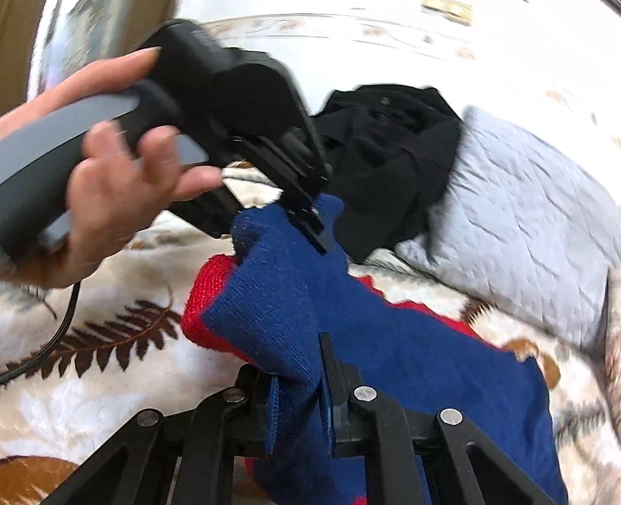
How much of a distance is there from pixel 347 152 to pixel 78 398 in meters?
0.528

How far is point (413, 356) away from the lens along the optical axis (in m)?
0.217

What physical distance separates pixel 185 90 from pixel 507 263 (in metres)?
0.477

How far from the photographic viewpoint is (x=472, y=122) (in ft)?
1.424

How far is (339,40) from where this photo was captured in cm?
71.2

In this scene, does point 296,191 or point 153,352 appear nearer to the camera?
point 296,191

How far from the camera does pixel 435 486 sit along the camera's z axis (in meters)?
0.051

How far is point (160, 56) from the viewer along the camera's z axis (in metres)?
0.086

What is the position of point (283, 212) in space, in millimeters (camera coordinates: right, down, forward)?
(-18, -26, 183)

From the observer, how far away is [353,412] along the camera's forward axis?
71 mm

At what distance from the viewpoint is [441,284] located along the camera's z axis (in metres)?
0.435

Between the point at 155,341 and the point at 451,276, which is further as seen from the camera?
the point at 451,276

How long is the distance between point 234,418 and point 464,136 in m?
0.554

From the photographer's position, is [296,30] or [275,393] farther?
[296,30]

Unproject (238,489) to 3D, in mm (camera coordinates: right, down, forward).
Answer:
(-41, 142, 123)

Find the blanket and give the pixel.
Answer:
[58, 388]

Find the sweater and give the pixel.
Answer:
(289, 310)

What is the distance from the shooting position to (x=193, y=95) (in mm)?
105

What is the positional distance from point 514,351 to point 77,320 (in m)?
0.520
